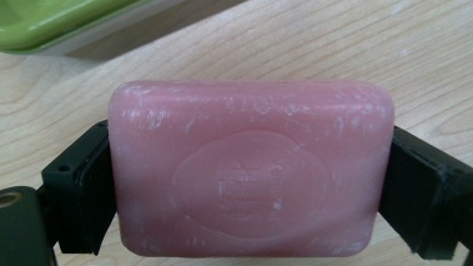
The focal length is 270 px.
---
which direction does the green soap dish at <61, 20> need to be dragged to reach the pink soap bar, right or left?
right
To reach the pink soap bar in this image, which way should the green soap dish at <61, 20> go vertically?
down
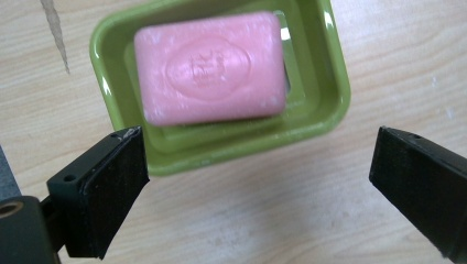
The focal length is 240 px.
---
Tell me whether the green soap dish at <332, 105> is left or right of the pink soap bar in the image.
right
